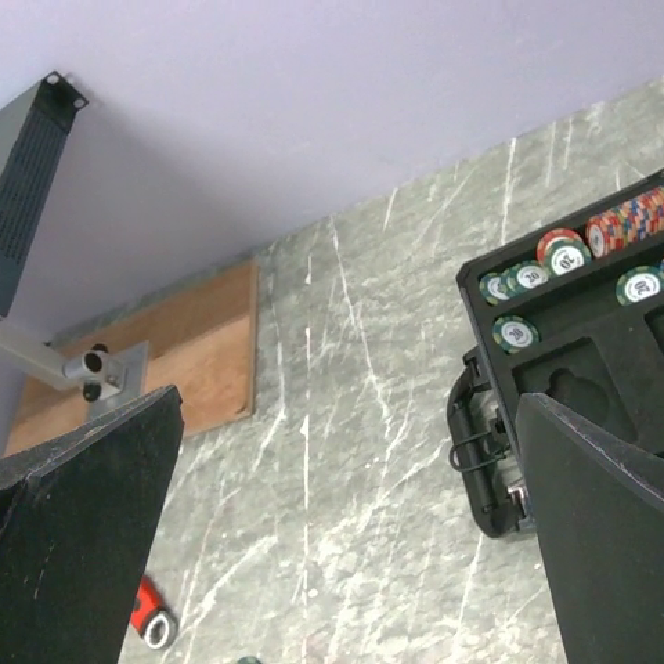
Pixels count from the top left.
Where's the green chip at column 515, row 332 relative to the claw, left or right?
right

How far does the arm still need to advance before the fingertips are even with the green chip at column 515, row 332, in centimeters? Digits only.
24.3

